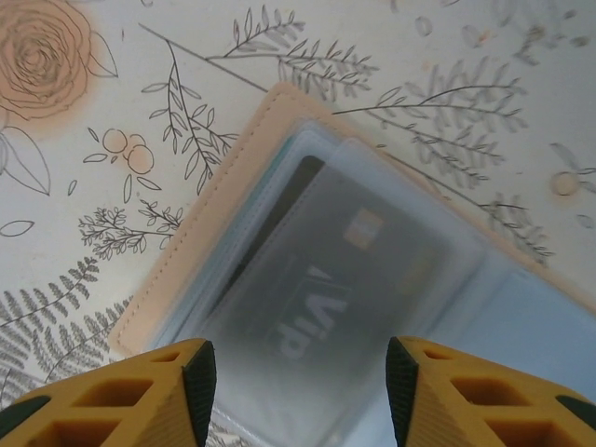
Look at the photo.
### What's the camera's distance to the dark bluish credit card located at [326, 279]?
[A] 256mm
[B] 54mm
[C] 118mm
[C]

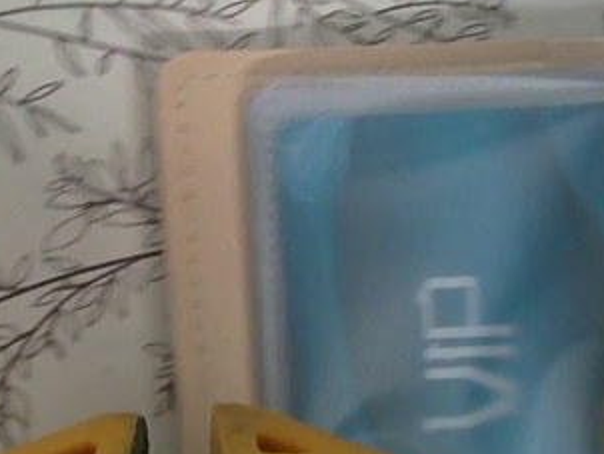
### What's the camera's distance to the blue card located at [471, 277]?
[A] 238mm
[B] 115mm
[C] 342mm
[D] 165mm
[B]

